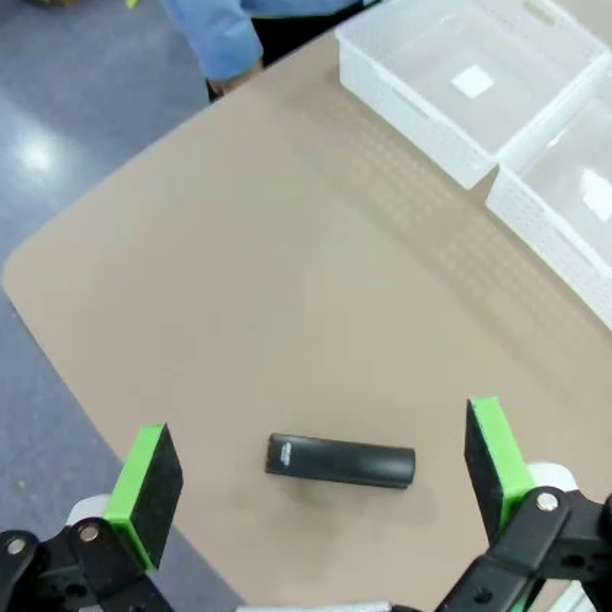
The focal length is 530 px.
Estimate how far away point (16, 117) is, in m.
1.700
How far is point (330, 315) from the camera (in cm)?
47.4
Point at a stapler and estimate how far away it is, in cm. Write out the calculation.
Position in the image: (340, 461)
Opposite edges: (266, 453), (414, 470)
Size in pixels = √((414 − 266)² + (470 − 453)²) = 149 px
Actual size ≈ 11.5 cm
Distance from the camera = focal length × actual size ÷ size in pixels = 530 × 11.5 ÷ 149 = 40.9 cm
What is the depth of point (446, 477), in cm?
41.8
